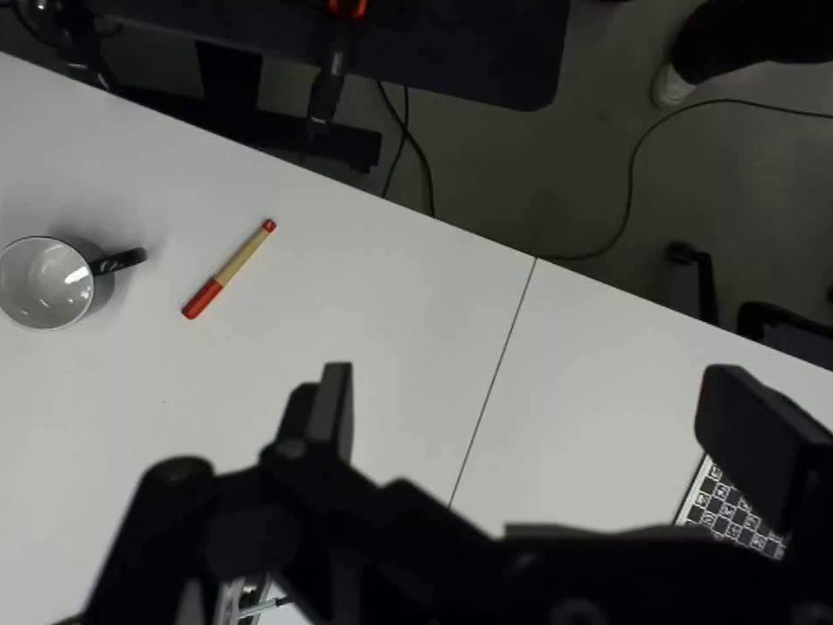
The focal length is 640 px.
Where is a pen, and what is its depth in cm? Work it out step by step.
Location: (228, 270)
Edge pixels: (185, 317), (274, 222)
Size in pixels = sqrt((274 - 185)^2 + (317 - 222)^2) = 130 px
Actual size ≈ 13.2 cm
Distance = focal length * actual size / size in pixels = 640 * 13.2 / 130 = 65.0 cm
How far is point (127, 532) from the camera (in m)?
0.093
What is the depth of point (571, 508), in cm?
78.6
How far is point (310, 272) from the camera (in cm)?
68.7
